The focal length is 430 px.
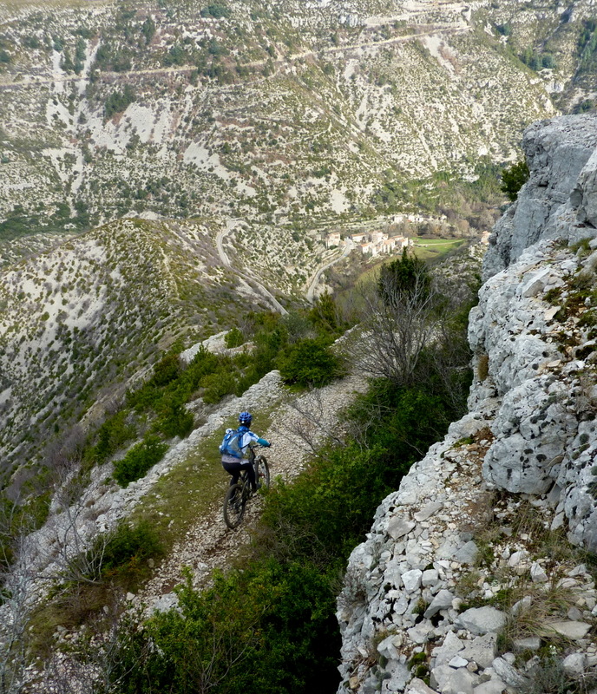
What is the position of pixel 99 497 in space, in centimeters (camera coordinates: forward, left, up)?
(1291, 595, -450)

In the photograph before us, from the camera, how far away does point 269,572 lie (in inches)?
245

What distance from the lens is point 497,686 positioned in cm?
282

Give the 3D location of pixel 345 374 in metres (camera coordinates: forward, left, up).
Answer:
(14.52, -1.59, -0.92)

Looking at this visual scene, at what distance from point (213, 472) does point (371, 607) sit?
7.36 m

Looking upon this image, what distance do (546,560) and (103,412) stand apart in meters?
25.7

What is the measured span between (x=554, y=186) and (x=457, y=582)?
812 cm

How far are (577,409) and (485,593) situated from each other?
5.88 feet

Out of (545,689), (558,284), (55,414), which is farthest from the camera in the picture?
(55,414)

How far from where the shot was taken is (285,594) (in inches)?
236

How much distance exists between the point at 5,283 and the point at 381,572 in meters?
49.1

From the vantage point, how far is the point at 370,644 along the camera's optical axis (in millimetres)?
3756

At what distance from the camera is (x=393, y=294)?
10.8 m

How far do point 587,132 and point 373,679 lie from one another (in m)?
9.86

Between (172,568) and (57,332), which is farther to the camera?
(57,332)

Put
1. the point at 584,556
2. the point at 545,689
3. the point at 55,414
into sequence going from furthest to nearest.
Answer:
the point at 55,414 > the point at 584,556 > the point at 545,689

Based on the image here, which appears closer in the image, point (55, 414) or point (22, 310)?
point (55, 414)

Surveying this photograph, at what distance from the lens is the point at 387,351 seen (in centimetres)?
1102

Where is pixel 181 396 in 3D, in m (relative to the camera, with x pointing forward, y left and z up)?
(18.52, 5.00, -2.14)

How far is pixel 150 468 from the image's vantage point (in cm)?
1201

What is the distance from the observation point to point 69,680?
5117 millimetres

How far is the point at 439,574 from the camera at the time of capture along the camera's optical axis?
3.73 m

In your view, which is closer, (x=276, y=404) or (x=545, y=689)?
(x=545, y=689)
